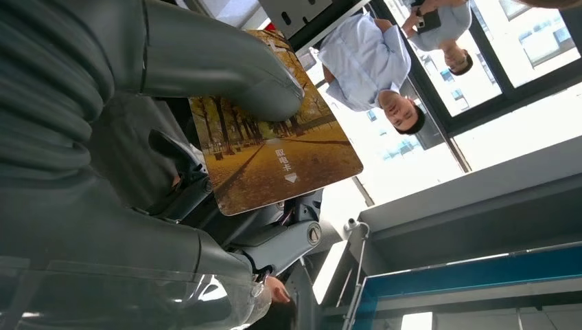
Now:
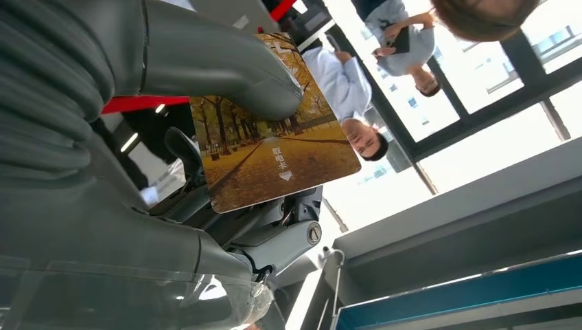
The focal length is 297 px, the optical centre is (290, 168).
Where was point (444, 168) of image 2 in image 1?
[478, 146]
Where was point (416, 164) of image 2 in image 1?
[450, 140]
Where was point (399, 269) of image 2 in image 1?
[423, 244]
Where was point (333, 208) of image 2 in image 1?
[360, 181]
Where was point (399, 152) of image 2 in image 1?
[432, 127]
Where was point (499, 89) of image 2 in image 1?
[547, 62]
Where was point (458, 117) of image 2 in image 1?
[500, 91]
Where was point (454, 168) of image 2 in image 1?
[489, 146]
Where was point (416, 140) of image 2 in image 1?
[453, 115]
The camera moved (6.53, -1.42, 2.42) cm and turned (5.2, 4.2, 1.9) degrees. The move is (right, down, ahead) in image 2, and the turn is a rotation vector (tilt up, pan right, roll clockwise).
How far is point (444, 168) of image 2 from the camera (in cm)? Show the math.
Match in image 1: (478, 146)
Lens distortion: small
Without the rotation = (478, 146) rotated by (-5.2, -4.2, -1.9) degrees = (448, 168)
Disparity in x = 448 - 444 = 4 px, too small to triangulate
Depth by eye ≈ 319.7 cm
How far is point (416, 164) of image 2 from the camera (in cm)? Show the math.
Match in image 1: (450, 140)
Lens distortion: small
Without the rotation = (450, 140) rotated by (-5.2, -4.2, -1.9) degrees = (422, 163)
Disparity in x = 422 - 416 = 6 px, too small to triangulate
Depth by eye ≈ 324.6 cm
